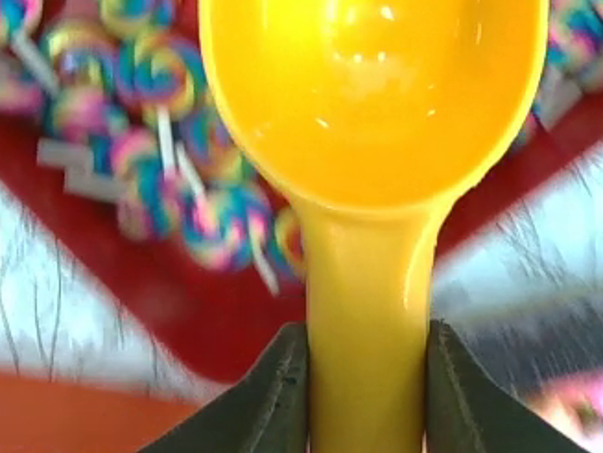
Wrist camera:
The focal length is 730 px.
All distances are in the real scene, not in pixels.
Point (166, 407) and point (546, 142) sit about 15.7 centimeters from each other.
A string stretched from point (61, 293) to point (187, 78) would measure 8.7 centimeters.
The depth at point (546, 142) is 21.9 centimeters.
